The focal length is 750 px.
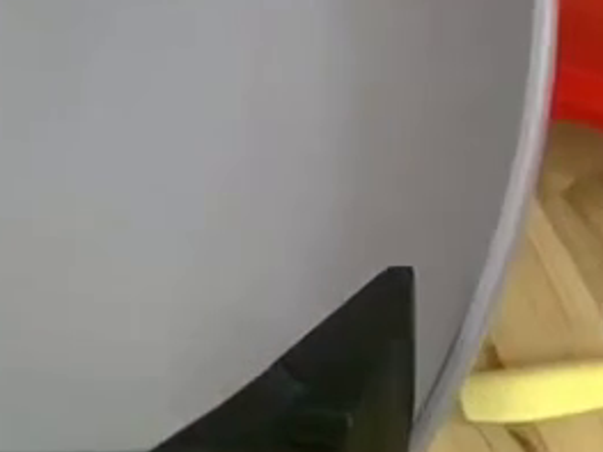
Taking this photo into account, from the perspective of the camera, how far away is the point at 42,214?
22.1 cm

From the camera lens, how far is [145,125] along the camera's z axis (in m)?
0.204

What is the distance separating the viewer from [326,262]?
0.535ft

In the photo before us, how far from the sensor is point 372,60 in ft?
0.514

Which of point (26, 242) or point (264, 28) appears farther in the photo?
point (26, 242)

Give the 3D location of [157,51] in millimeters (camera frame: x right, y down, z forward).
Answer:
(-37, -46, 203)

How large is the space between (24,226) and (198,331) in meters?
0.070

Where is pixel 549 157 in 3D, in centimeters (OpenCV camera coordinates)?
(9.6, -2.6, 27.7)

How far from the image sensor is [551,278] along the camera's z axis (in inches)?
10.89

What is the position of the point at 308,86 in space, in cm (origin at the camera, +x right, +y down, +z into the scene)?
(0.2, -3.2, 17.2)

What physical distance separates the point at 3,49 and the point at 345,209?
0.132m

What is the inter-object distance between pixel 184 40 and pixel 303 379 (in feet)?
0.472

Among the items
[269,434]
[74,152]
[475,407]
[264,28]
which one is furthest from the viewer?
[475,407]

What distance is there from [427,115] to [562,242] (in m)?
0.155

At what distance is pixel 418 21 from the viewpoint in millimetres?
144

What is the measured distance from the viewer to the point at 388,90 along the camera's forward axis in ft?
0.499

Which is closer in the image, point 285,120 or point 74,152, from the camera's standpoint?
point 285,120

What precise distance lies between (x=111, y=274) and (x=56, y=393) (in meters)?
0.034

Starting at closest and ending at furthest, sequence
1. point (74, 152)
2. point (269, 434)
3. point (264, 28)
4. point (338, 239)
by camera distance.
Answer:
point (269, 434) < point (338, 239) < point (264, 28) < point (74, 152)

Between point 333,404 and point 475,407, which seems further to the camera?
point 475,407

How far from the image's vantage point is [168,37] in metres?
0.201

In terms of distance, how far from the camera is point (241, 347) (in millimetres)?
177

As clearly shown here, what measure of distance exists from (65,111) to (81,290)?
51 mm
